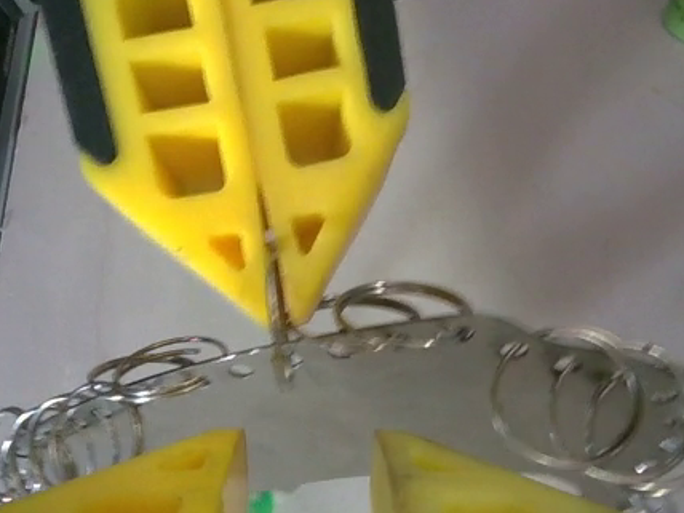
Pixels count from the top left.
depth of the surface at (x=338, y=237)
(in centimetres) 9.7 centimetres
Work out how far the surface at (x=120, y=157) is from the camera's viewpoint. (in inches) 3.5 inches
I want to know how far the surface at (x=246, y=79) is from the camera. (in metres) 0.091 metres
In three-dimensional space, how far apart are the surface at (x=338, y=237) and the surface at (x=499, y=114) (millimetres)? 290 millimetres
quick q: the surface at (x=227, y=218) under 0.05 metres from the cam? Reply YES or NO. NO
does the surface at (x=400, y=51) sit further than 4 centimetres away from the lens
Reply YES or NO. YES
